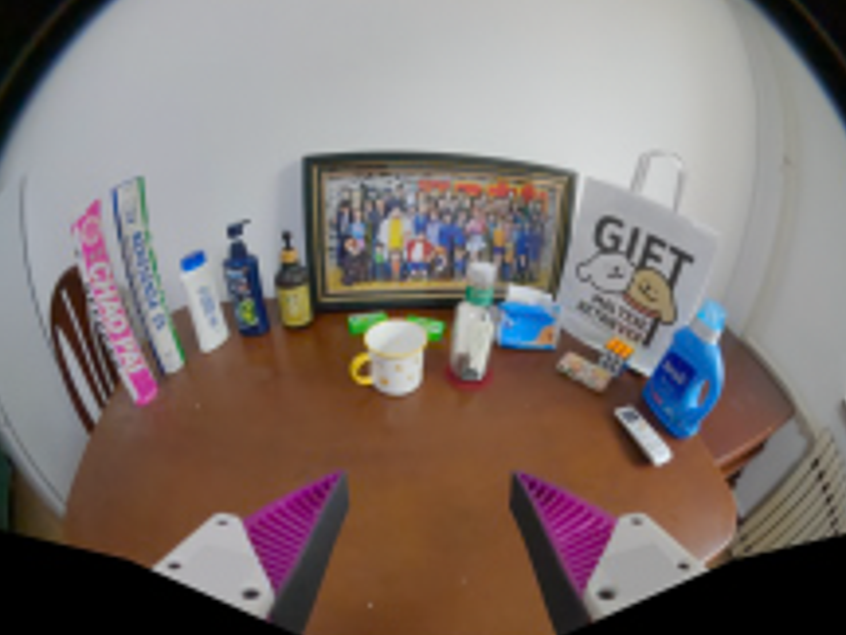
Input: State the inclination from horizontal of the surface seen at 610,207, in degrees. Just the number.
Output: 86
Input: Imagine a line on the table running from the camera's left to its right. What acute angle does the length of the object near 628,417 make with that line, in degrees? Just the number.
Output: 75
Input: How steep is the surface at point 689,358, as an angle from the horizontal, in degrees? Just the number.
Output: 90
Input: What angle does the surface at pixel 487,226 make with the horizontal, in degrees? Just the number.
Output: 77
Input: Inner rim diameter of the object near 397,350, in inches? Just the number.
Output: 3
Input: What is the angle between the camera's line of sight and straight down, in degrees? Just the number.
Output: 58
